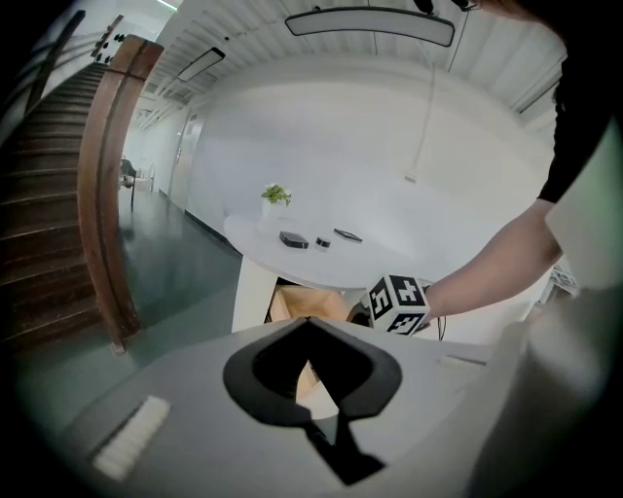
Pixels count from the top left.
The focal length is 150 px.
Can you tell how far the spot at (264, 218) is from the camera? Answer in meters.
approx. 0.559 meters
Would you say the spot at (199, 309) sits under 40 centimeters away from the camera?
no
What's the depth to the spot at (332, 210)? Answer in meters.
approx. 1.194 meters
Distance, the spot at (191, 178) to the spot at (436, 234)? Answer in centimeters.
approx. 330.9 centimeters
